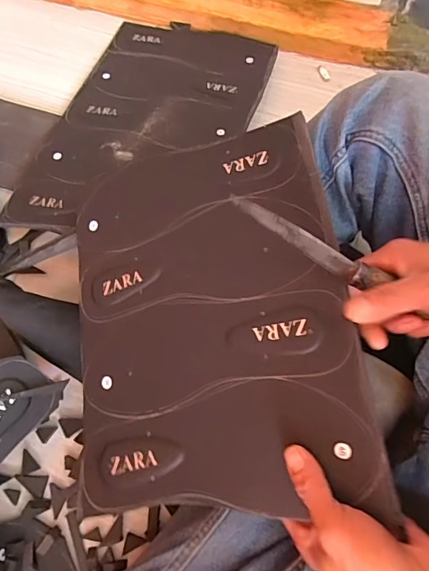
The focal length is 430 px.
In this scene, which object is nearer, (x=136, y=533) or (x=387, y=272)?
(x=387, y=272)

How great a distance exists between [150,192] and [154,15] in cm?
42.9

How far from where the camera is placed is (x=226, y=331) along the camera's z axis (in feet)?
1.25

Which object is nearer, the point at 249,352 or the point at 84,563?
the point at 249,352

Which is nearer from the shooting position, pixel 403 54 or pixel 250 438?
pixel 250 438

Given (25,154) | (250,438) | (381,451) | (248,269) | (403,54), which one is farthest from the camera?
(403,54)

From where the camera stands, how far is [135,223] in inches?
17.73

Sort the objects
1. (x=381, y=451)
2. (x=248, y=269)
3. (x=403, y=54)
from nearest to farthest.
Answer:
1. (x=381, y=451)
2. (x=248, y=269)
3. (x=403, y=54)

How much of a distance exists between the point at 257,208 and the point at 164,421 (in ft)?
0.66

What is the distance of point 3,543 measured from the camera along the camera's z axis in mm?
426

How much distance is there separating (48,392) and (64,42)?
573mm

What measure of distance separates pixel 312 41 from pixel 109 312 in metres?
0.54

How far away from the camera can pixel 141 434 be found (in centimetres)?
38.3

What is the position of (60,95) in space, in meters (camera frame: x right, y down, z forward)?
(-0.240, -0.295, 0.654)

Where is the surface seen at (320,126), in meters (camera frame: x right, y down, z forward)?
(0.105, -0.158, 0.427)

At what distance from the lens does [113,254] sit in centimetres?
45.0

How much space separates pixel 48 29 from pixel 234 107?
0.37 metres

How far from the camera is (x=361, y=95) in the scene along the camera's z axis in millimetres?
399

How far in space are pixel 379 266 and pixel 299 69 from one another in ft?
1.55

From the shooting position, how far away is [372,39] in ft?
2.13

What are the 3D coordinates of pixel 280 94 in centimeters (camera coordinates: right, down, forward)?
(10.3, -29.6, 66.4)

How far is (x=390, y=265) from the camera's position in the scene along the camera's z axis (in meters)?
0.34

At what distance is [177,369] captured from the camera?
39.2 centimetres
